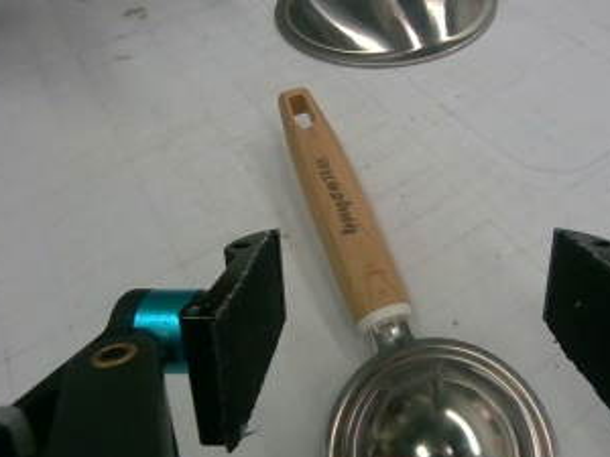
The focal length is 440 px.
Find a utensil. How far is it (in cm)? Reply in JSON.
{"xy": [358, 33], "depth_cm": 26.6}
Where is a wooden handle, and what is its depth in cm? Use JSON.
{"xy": [358, 256], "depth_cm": 16.0}
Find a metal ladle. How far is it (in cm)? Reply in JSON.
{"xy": [440, 423], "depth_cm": 13.8}
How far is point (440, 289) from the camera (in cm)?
17.3
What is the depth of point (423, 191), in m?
0.201
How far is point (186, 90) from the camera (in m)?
0.256
